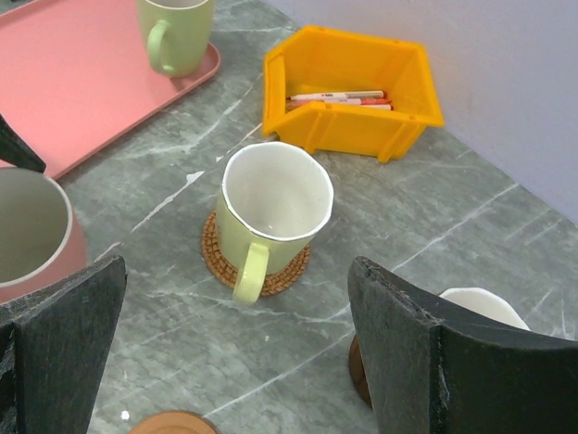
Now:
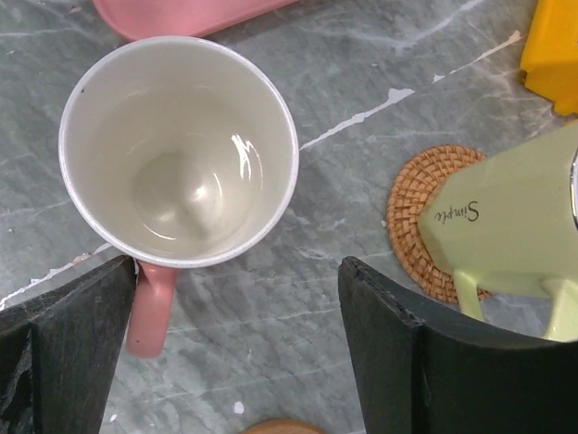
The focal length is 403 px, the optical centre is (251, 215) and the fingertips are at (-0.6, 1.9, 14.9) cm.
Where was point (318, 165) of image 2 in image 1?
[147, 236]
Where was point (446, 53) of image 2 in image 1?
[221, 142]
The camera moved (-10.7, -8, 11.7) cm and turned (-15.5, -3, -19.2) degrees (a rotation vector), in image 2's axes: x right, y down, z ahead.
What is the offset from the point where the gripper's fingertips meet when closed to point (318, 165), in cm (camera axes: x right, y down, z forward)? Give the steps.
Match in image 1: (147, 236)
Lens distortion: small
Corrected for the turn = (147, 236) rotated by (15.5, 3, 19.2) degrees = (183, 95)
Disparity in x = 183 - 318 = -135 px
Pixels from centre = 183 - 251 = -68 px
Depth = (focal length * move right - pixels from centre * move ahead) / disparity = (403 * (-10.7) - (-68) * 11.7) / (-135) = (-4312.1 - (-795.6)) / (-135) = -3516.5 / (-135) = 26.0 cm
Right of the camera = (x - centre x) * depth / focal length = (318 - 251) * 26.0 / 403 = 4.3 cm
Down from the camera = (y - centre y) * depth / focal length = (165 - 215) * 26.0 / 403 = -3.2 cm
Offset = (right, down, depth) - fingertips = (4.3, -3.2, 26.0) - (-0.6, 1.9, 14.9) = (4.9, -5.1, 11.1) cm
Between the fingers? no
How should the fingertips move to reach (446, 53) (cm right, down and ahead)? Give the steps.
Match in image 1: (221, 142)
Lens distortion: small
Corrected for the turn = (221, 142) rotated by (15.5, 3, 19.2) degrees = (287, 20)
Disparity in x = 287 - 446 = -159 px
Pixels from centre = 287 - 251 = 36 px
Depth = (focal length * move right - pixels from centre * move ahead) / disparity = (403 * (-10.7) - 36 * 11.7) / (-159) = (-4312.1 - 421.2) / (-159) = -4733.3 / (-159) = 29.8 cm
Right of the camera = (x - centre x) * depth / focal length = (446 - 251) * 29.8 / 403 = 14.4 cm
Down from the camera = (y - centre y) * depth / focal length = (53 - 215) * 29.8 / 403 = -12.0 cm
Offset = (right, down, depth) - fingertips = (14.4, -12.0, 29.8) - (-0.6, 1.9, 14.9) = (15.0, -13.9, 14.9) cm
Between the fingers? no
